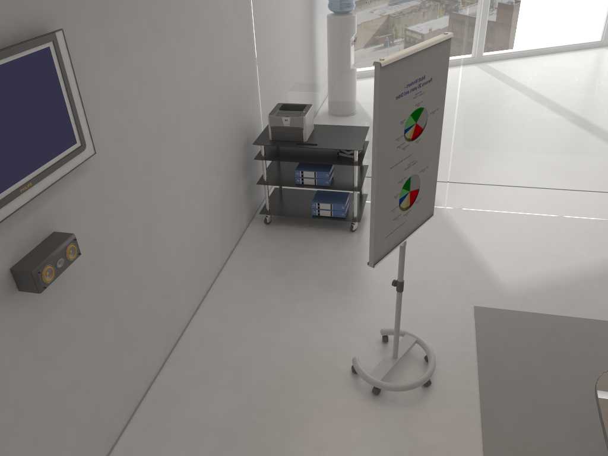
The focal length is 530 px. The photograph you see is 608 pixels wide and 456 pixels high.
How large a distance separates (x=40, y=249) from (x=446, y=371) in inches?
100

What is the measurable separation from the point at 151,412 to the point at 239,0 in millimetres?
3316

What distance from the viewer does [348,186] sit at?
482 centimetres

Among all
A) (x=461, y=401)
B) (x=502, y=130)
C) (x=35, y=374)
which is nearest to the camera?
(x=35, y=374)

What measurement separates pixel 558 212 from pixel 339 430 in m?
3.26

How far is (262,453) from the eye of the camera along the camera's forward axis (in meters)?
3.01

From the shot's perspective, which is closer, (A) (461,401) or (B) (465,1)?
(A) (461,401)

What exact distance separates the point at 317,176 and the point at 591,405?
2.75 meters

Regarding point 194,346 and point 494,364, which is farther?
point 194,346

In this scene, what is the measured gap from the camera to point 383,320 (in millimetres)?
3931

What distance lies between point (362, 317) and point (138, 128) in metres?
2.08

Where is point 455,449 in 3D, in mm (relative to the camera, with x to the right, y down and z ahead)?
(858, 1256, 2989)

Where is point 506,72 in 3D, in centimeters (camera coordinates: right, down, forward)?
(174, -134, 452)

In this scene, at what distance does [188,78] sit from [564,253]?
3434 mm

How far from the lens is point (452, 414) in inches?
126

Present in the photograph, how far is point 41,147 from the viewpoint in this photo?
2.23 meters

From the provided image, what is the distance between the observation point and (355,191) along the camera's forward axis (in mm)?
4743

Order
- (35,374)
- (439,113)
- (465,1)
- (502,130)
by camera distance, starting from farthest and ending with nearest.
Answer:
(502,130) > (465,1) > (439,113) > (35,374)

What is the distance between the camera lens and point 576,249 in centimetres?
460

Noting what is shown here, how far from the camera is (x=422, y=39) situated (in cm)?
454

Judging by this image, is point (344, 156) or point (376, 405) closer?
point (376, 405)

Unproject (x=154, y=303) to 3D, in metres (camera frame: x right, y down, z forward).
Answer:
(-0.98, 0.49, 3.44)

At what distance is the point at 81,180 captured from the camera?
2.60 meters
